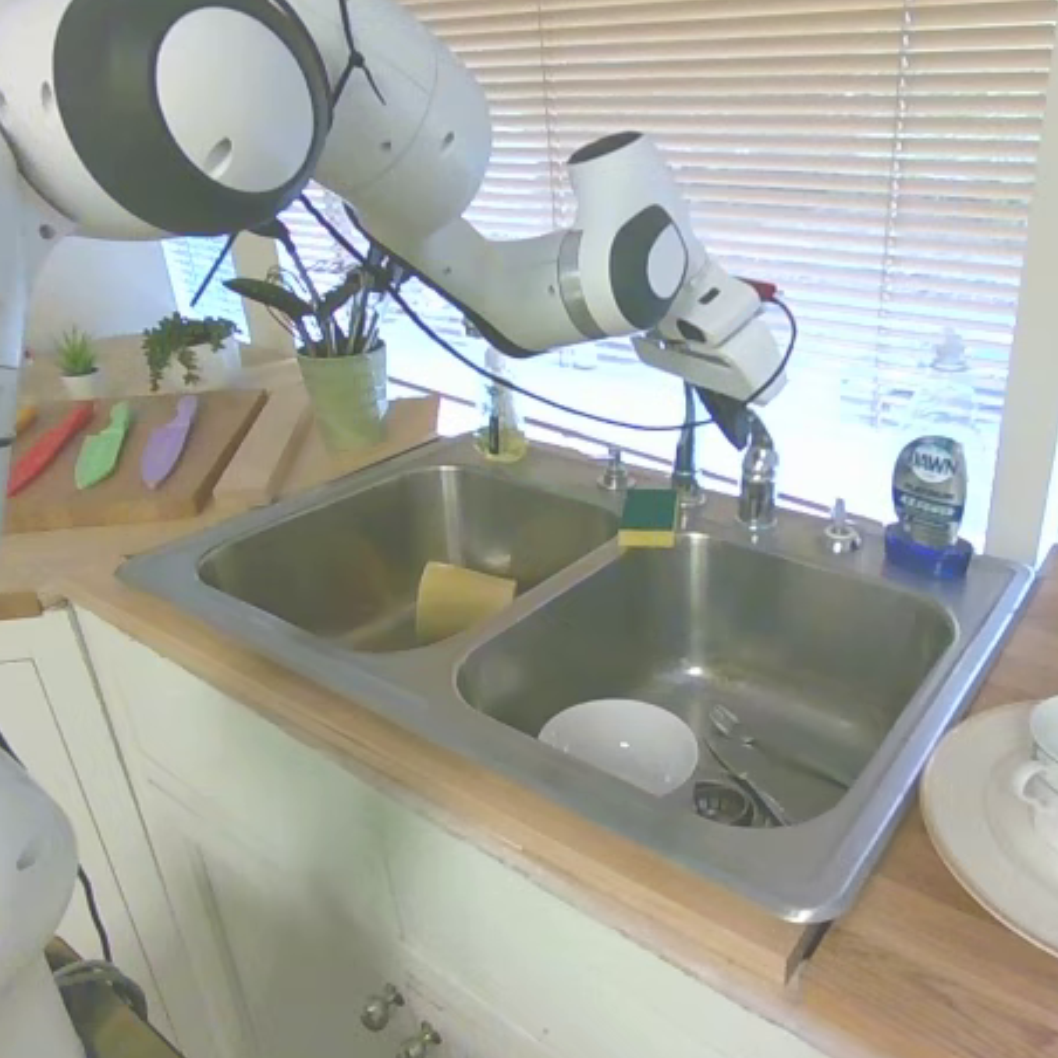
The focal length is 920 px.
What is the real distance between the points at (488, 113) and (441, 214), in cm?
6.6
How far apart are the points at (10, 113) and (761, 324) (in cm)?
56.7
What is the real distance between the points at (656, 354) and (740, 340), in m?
0.151
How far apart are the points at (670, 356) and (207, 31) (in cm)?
59.7
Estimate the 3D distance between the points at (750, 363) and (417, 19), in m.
0.401
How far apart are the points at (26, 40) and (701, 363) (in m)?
0.591
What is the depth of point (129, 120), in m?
0.342
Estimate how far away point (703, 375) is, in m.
0.887
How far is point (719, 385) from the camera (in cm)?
87.4
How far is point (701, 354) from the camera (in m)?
0.866
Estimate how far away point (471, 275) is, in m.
0.717
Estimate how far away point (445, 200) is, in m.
0.555
